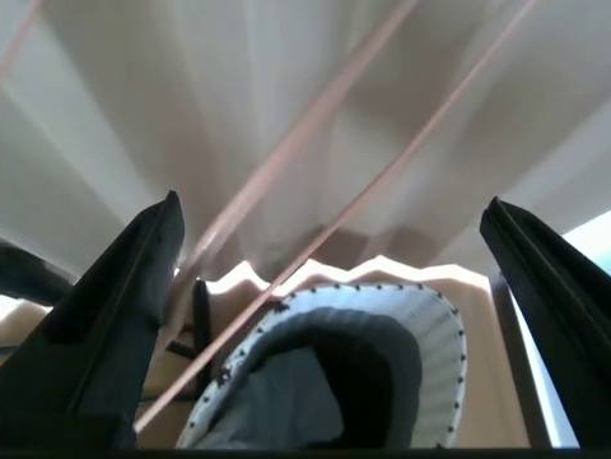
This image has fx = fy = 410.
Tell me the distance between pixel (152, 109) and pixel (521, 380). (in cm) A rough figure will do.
103 centimeters
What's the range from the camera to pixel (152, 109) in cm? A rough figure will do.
46 centimeters
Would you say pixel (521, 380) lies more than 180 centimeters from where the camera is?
no
